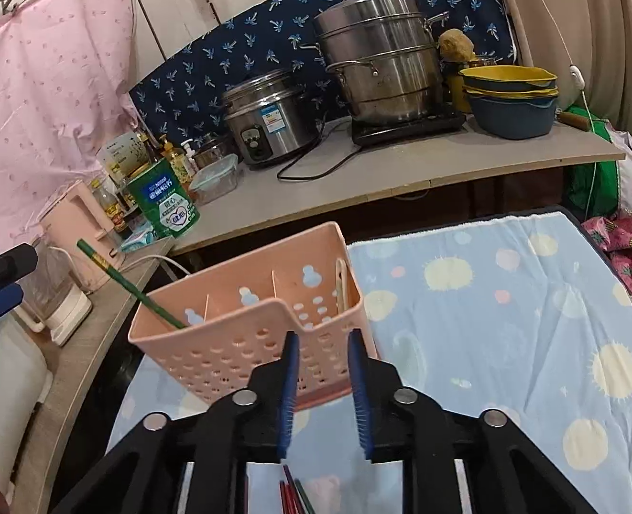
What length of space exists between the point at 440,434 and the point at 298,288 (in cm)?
20.4

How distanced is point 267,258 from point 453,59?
76.4 centimetres

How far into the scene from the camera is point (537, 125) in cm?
45.3

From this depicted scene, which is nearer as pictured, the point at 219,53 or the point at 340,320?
the point at 340,320

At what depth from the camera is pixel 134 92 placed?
3.068ft

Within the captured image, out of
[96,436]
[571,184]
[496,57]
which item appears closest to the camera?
[96,436]

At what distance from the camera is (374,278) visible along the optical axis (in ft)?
1.22

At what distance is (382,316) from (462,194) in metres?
0.43

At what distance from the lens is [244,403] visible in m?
0.07

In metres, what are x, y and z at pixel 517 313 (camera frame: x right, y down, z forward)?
(0.212, 0.058, 0.255)

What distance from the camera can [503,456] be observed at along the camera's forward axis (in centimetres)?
4.8

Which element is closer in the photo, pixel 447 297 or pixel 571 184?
pixel 447 297

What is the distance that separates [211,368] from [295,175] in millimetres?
567

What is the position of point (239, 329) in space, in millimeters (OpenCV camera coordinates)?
(-52, 49, 191)

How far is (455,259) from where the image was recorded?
34.6 cm

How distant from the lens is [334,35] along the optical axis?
533 mm

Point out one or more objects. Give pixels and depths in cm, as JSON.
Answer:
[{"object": "green chopstick", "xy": [132, 288], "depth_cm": 22.5}, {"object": "pink perforated utensil basket", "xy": [254, 329], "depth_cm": 19.3}, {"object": "blue patterned cloth", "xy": [512, 319], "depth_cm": 25.2}, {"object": "pale spoon handle", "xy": [341, 286], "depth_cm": 25.3}]

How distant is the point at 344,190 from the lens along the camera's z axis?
549 mm
